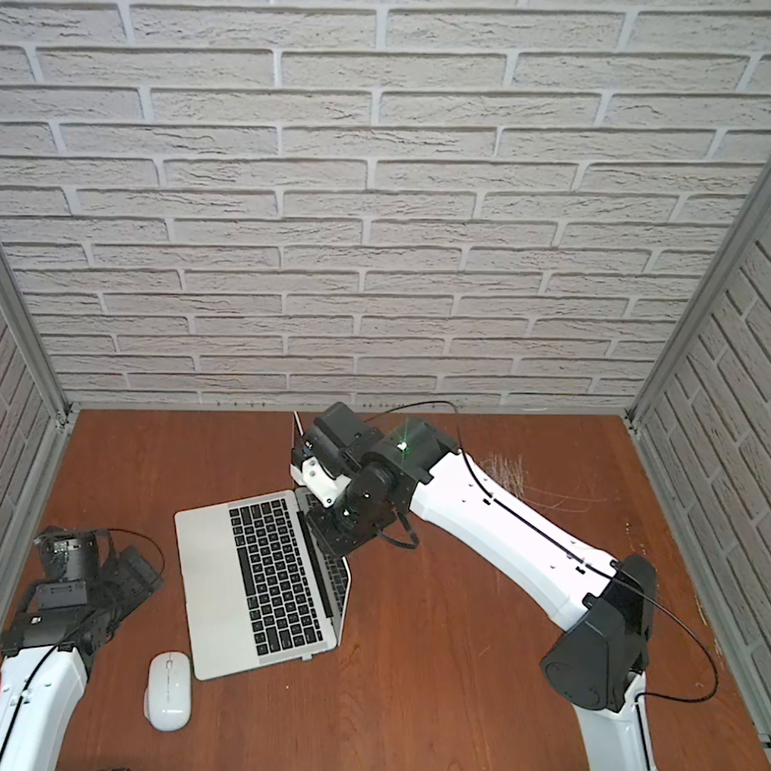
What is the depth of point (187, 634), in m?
0.92
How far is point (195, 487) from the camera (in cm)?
110.5
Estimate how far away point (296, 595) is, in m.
0.96
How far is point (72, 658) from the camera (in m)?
0.55
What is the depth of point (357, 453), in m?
0.64
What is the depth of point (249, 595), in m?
0.97
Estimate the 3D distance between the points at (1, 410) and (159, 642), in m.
0.49
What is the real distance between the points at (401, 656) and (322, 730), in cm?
15.9
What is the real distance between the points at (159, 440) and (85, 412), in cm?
18.1
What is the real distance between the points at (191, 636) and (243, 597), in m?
0.10
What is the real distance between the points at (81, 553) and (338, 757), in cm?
44.8
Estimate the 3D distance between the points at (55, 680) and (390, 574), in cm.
58.9
